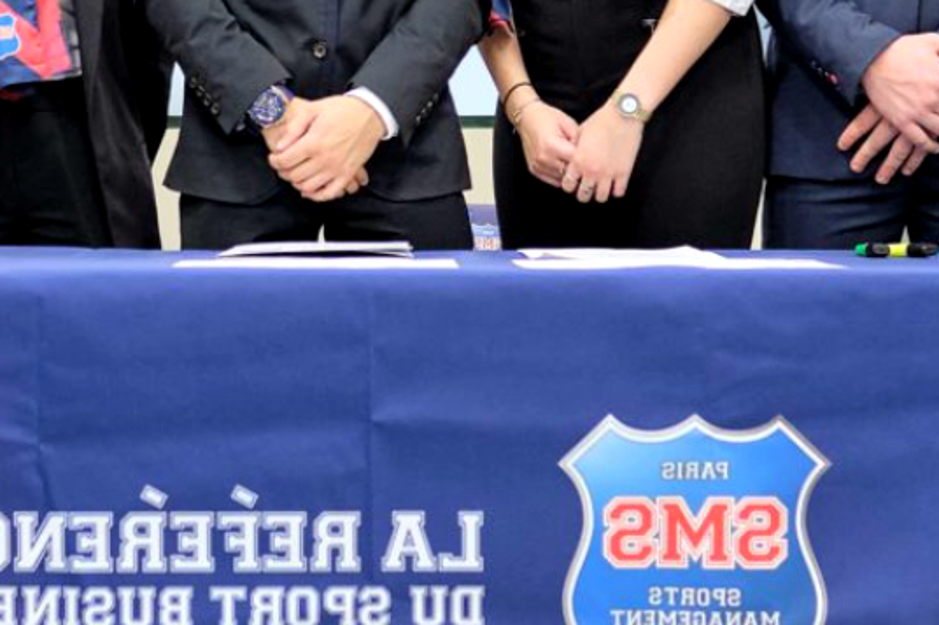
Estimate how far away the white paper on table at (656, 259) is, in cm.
186.2
